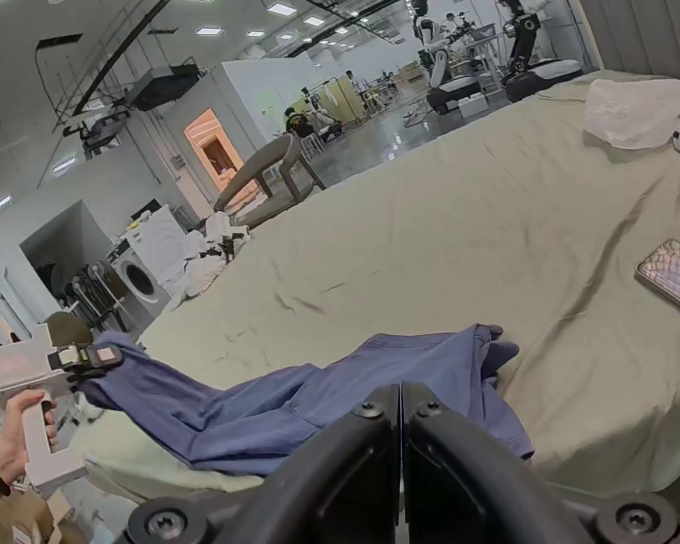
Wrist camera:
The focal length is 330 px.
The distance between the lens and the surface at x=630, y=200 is 0.3 m.
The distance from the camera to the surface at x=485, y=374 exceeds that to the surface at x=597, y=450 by 0.1 m.
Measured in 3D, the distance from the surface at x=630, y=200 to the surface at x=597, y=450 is 0.3 m.
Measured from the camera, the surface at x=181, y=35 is 5.9 m away.
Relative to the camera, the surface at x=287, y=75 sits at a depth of 7.1 m.
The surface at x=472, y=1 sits 4.1 m from the camera.
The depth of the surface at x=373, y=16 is 6.2 m.
